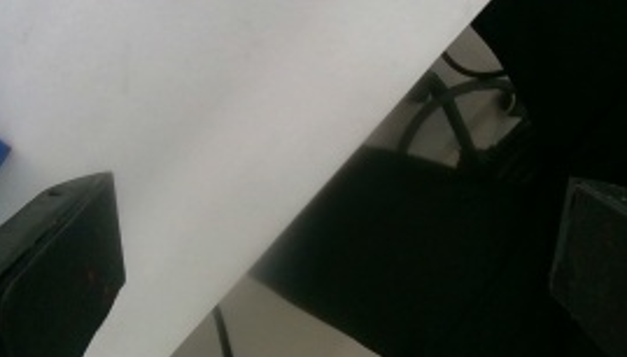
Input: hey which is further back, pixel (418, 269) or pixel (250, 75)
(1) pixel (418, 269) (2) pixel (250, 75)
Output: 1
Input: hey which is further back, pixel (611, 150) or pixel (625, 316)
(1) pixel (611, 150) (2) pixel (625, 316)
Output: 1
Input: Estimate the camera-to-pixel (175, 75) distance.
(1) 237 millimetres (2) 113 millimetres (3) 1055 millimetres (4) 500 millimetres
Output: 1
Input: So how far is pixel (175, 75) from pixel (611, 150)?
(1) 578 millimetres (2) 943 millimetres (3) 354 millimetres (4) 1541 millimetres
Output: 3
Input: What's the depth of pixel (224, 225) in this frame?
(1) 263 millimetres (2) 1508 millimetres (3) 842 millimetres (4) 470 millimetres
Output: 1
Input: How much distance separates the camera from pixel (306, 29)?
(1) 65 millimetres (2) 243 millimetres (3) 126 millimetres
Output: 2
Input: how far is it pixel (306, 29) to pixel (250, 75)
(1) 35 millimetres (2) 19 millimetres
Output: 1
